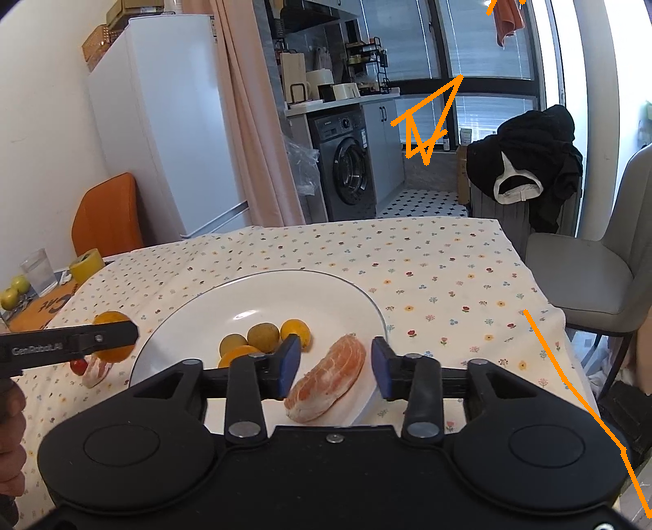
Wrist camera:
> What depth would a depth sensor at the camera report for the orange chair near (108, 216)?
Roughly 38.1 in.
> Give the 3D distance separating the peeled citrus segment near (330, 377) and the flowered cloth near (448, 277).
Close to 6.8 in.
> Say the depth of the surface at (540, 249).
It's about 32.4 in away.
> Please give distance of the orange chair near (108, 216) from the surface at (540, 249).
Estimated: 62.7 in.
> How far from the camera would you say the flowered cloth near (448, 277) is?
About 11.7 in.
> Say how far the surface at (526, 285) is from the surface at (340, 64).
107.5 in or so.
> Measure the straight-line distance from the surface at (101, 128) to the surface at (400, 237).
They're about 53.8 in apart.
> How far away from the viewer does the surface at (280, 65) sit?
I'd say 52.3 in.
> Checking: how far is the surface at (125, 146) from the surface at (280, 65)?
approx 35.7 in
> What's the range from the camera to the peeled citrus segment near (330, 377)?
I'd estimate 7.4 in.
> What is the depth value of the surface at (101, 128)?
36.6 in or so.
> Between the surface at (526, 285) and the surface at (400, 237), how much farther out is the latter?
Close to 5.2 in.
